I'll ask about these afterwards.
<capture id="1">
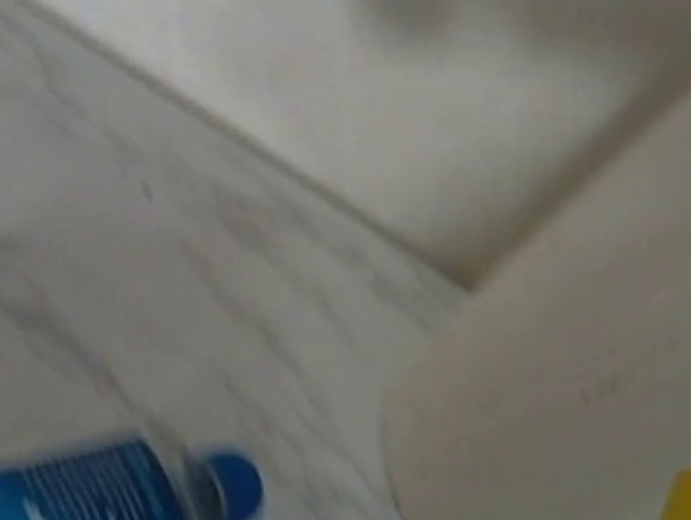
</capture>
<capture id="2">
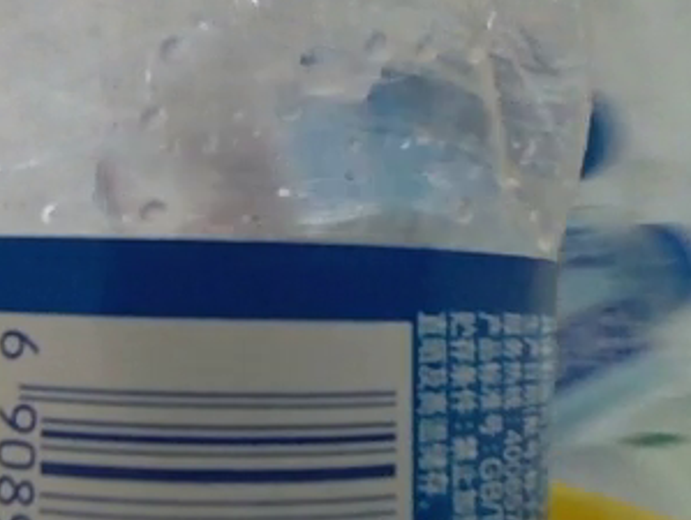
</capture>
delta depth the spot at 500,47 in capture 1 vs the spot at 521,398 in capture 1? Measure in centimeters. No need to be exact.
about 12 cm
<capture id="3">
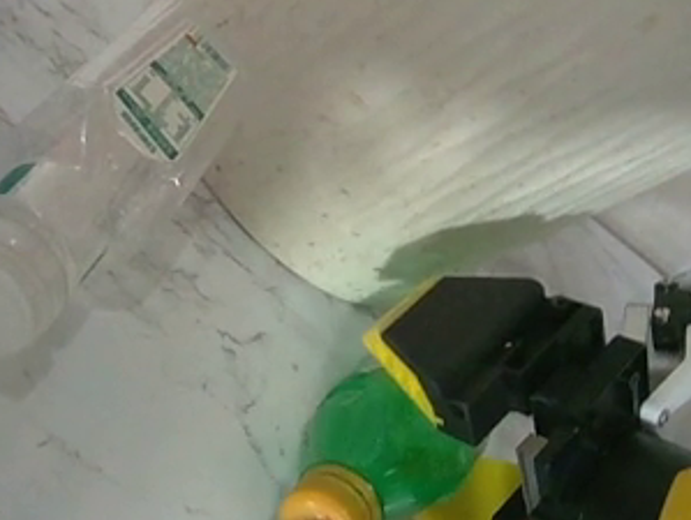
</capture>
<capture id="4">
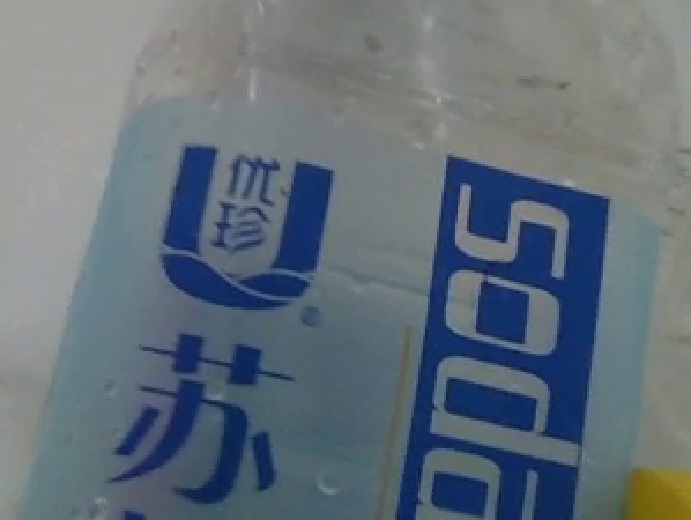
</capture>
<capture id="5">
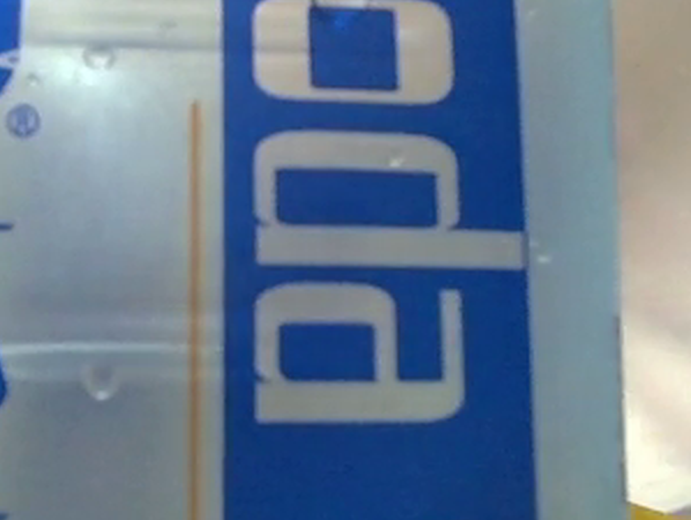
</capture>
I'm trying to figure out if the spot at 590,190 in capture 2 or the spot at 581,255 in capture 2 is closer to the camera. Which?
the spot at 581,255 in capture 2
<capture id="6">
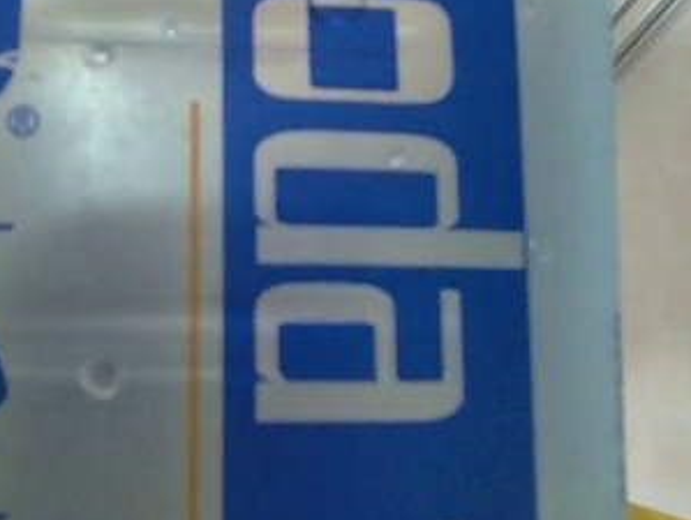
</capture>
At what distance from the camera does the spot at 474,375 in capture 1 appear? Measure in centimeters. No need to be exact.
about 42 cm
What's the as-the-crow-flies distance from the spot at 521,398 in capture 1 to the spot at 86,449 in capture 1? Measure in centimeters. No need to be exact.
about 19 cm
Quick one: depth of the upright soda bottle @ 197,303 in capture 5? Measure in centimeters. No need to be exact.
about 5 cm
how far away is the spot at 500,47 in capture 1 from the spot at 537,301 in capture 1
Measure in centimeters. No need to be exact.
about 18 cm
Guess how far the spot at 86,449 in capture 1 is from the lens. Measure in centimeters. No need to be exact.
about 27 cm
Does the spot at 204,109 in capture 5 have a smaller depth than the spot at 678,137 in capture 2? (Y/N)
Y
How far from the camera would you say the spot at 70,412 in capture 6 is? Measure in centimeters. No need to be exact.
about 5 cm
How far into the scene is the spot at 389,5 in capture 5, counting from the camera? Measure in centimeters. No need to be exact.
about 6 cm
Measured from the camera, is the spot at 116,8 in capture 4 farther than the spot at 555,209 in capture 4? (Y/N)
Y
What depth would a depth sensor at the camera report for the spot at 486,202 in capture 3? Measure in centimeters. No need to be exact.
about 38 cm
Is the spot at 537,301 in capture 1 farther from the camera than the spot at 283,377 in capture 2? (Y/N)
Y
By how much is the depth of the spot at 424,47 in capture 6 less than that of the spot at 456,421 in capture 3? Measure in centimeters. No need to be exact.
25 cm
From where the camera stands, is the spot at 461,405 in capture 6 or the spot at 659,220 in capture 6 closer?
the spot at 461,405 in capture 6
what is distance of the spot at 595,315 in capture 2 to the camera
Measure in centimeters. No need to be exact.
about 26 cm
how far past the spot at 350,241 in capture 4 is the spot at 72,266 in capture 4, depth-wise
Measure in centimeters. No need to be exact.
about 5 cm
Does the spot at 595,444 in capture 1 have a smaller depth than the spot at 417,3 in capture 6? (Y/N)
N
